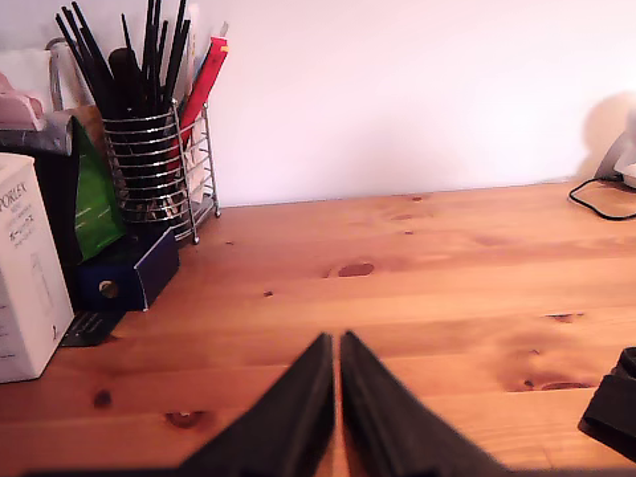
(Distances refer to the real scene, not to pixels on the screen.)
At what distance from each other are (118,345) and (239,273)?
15.9 cm

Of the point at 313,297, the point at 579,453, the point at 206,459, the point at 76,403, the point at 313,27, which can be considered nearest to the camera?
the point at 206,459

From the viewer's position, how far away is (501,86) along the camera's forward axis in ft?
2.46

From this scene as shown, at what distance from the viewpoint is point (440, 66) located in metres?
0.74

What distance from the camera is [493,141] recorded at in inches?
30.63

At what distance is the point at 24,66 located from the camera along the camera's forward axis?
66.5 cm

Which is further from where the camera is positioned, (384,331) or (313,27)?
(313,27)

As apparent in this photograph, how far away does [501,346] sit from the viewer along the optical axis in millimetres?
471

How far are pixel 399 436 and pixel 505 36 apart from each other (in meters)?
0.72

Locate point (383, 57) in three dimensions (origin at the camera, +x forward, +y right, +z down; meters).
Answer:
(0.734, 0.081, -0.224)

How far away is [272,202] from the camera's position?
826 mm

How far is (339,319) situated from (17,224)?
268mm

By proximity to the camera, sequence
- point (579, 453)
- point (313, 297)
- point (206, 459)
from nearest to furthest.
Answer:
point (206, 459) → point (579, 453) → point (313, 297)

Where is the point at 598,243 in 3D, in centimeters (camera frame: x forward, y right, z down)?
(62.4, 29.1, 0.5)

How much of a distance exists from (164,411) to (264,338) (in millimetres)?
110

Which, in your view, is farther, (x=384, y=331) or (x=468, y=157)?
(x=468, y=157)

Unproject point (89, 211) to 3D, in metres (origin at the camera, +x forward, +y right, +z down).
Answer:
(0.528, -0.200, -0.024)

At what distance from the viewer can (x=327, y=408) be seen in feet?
0.37

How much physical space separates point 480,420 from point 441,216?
0.38 metres

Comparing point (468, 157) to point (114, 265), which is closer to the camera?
point (114, 265)

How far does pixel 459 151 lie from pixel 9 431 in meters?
0.59

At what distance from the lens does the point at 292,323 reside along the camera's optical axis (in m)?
0.53

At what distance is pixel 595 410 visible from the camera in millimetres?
381
